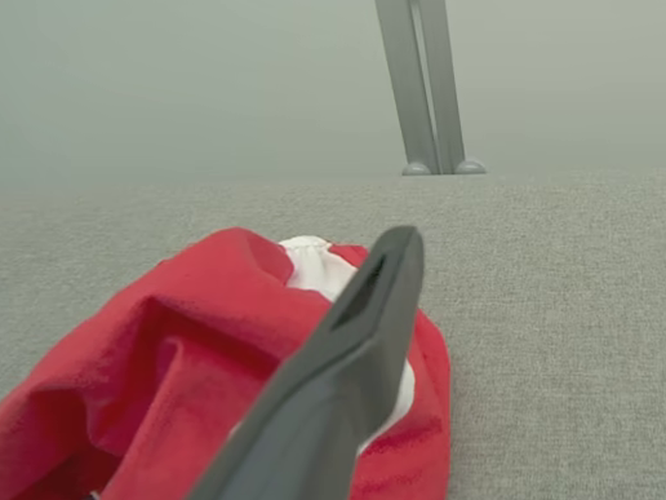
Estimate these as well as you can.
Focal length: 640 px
[request] Hey, which is nearer the camera, the spot at pixel x=183, y=49 or the spot at pixel x=14, y=403?
A. the spot at pixel x=14, y=403
B. the spot at pixel x=183, y=49
[reply] A
[request] How far does the spot at pixel x=145, y=455 sit from the spot at pixel x=132, y=384?
[reply] 2.2 cm.
[request] Which lies at the greater depth: the spot at pixel x=57, y=49 or the spot at pixel x=149, y=467?
A. the spot at pixel x=57, y=49
B. the spot at pixel x=149, y=467
[reply] A
